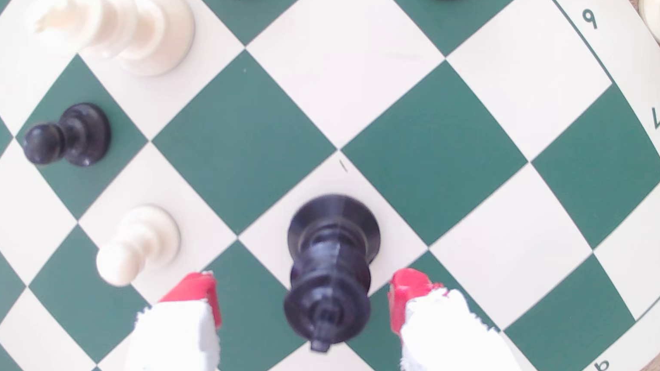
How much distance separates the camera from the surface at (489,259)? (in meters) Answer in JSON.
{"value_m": 0.140}
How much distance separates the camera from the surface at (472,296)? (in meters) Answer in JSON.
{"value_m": 0.142}
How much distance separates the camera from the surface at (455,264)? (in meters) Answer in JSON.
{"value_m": 0.140}
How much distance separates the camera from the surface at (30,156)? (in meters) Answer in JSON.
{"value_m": 0.108}
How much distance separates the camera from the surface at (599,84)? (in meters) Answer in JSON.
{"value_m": 0.129}
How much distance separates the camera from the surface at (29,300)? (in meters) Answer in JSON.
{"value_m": 0.147}
